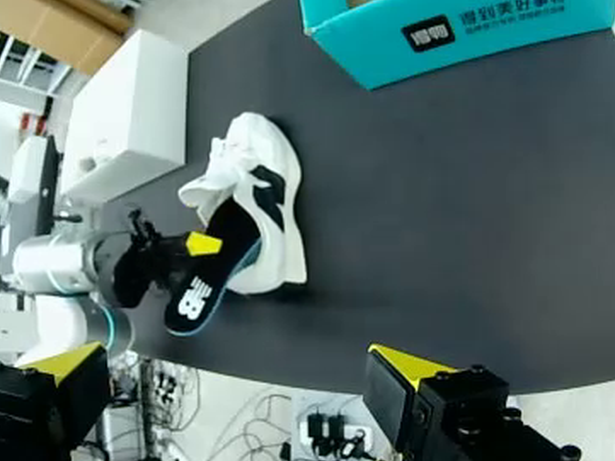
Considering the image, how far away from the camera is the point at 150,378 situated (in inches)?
73.31

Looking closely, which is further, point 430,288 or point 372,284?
point 372,284

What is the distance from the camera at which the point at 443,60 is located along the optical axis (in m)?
0.408

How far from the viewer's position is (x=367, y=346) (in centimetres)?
44.7

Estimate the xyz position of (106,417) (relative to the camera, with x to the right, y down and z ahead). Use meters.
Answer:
(-1.073, 1.075, 1.592)

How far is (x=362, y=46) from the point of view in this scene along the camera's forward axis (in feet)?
1.274

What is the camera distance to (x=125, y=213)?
2.699ft

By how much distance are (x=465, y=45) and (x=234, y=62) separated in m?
0.463

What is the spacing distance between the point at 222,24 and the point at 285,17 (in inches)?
71.38

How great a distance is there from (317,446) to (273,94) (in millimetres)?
1100

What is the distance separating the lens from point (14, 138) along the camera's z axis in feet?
12.602

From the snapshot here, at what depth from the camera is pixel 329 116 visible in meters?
0.521

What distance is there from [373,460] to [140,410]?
1.452 meters

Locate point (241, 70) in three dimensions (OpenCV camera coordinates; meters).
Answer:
(-0.120, -0.312, 0.645)

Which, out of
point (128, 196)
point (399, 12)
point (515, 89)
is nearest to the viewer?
point (399, 12)

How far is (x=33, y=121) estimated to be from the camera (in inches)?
160.91

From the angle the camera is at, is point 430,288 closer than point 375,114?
Yes

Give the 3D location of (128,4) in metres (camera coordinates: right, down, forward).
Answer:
(-1.733, -2.372, 2.847)

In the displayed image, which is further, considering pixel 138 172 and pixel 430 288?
pixel 138 172

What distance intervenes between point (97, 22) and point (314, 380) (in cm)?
385.8

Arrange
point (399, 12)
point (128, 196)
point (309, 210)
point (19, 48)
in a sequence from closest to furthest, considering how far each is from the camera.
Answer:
point (399, 12) → point (309, 210) → point (128, 196) → point (19, 48)

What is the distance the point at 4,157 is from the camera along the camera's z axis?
3.668 m

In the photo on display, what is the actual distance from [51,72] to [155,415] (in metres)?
5.280
